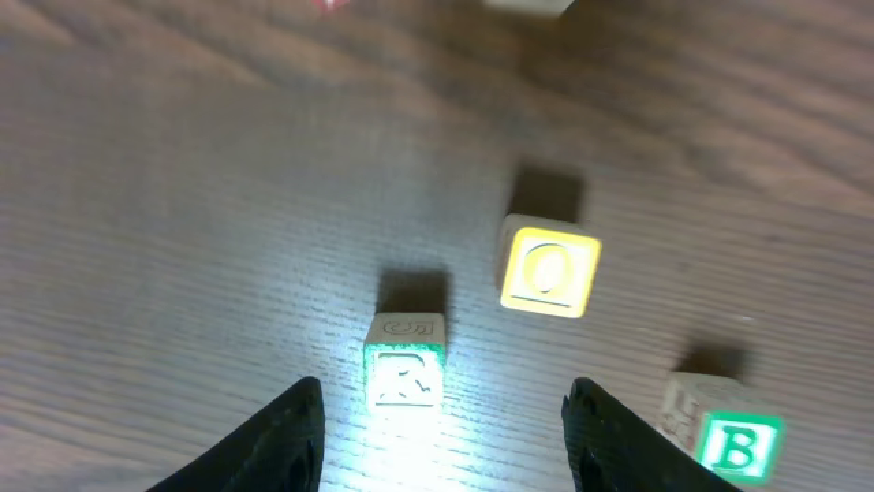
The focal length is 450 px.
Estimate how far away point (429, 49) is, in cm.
16.9
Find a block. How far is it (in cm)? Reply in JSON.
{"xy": [724, 425], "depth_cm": 16.8}
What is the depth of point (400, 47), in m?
0.17
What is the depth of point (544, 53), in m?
0.17
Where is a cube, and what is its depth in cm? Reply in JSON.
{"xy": [404, 343], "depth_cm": 16.2}
